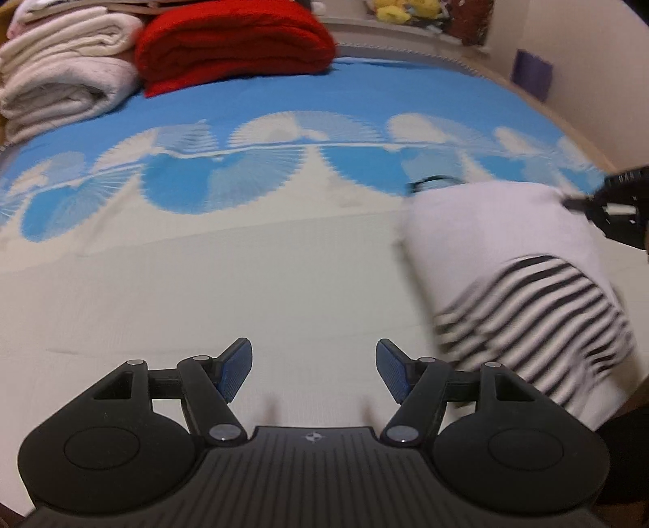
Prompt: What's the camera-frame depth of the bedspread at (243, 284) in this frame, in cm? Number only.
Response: 30.3

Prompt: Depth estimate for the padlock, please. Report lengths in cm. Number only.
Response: not in the image

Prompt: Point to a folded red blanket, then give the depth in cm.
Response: (235, 45), 62.8 cm

